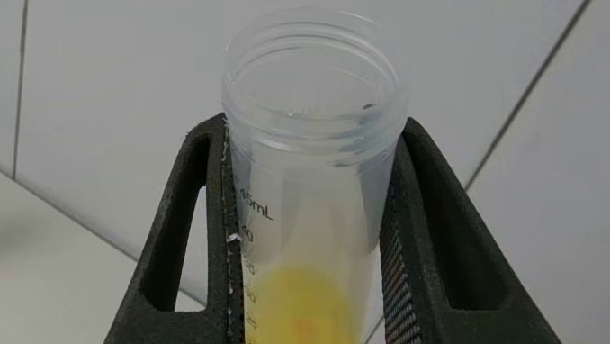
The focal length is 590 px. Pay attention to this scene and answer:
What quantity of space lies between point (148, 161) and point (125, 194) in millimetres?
52

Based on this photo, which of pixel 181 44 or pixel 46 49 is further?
pixel 46 49

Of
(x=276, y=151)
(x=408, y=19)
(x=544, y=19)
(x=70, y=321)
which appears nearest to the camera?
(x=276, y=151)

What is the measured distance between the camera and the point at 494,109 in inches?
15.27

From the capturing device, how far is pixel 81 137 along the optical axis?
54.3 cm

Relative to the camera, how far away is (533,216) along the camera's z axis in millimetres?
411

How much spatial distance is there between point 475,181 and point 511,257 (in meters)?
0.063

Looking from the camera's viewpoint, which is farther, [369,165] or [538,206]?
[538,206]

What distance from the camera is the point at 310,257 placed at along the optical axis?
11.9 centimetres

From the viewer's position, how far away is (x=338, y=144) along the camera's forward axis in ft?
0.339

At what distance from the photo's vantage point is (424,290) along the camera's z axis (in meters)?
0.088

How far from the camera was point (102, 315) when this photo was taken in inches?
20.33

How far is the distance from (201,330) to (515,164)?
355 mm

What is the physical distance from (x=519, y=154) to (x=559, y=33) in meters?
0.081

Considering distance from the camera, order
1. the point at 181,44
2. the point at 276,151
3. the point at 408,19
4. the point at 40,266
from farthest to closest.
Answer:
the point at 40,266, the point at 181,44, the point at 408,19, the point at 276,151

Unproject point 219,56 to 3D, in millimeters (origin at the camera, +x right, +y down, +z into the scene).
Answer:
(-67, -89, 447)

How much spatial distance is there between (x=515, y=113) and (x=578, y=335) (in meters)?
0.175

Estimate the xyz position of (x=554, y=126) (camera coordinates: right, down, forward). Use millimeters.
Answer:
(156, -29, 380)

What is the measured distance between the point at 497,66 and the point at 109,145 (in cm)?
34.4

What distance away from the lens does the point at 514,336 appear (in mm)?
81

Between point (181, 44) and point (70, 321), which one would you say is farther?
point (70, 321)

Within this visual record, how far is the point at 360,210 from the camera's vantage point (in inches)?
4.54

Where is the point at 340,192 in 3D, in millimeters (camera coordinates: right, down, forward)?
(6, 4, 110)
